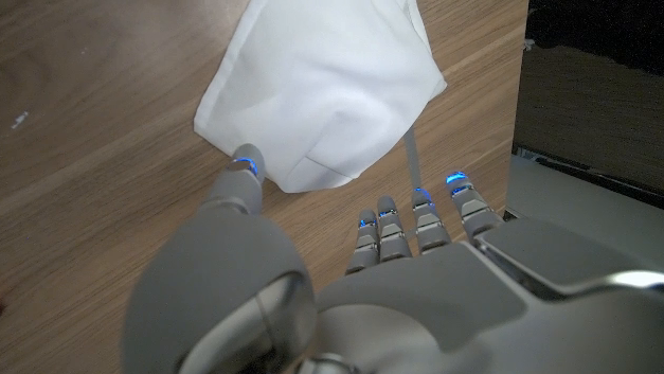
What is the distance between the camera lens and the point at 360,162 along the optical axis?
0.315 m

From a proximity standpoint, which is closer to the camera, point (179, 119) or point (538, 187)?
point (179, 119)

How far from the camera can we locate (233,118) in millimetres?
244

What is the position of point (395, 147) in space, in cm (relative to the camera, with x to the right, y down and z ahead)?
(9.7, -5.5, 36.4)

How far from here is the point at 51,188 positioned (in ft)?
0.747

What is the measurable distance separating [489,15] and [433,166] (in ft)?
0.661

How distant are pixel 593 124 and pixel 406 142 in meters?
1.624

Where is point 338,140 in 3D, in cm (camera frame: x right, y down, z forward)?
(0.7, -5.0, 28.0)

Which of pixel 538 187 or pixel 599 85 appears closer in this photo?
pixel 599 85

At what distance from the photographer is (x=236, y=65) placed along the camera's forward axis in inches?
9.25

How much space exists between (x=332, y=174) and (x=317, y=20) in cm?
15.2

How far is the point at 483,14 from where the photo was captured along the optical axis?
0.327 metres

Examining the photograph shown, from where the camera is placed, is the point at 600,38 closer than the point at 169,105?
No

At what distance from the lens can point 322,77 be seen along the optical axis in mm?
243

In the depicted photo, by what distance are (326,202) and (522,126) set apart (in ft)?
6.224

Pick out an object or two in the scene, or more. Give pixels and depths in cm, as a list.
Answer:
- towel (321, 83): 24.5 cm

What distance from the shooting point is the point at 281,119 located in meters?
0.246

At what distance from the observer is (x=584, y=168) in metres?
1.488
